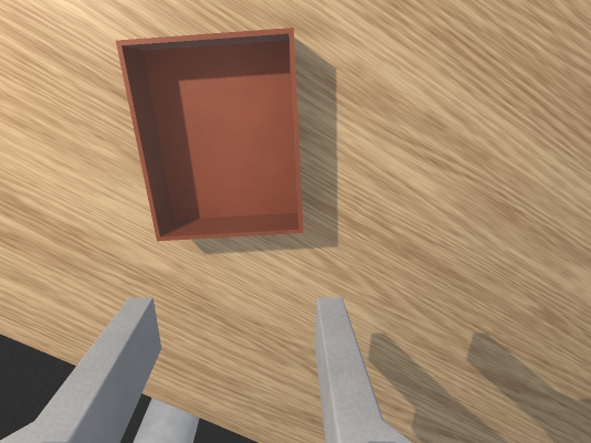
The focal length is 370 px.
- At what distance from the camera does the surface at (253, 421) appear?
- 33.1 centimetres from the camera.
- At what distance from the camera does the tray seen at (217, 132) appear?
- 23.9 centimetres from the camera.
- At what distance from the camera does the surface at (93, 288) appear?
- 28.0 centimetres from the camera.
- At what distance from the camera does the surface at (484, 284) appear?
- 28.7 centimetres from the camera.
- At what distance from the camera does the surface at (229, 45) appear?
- 22.3 centimetres from the camera.
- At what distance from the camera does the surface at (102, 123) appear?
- 23.9 centimetres from the camera.
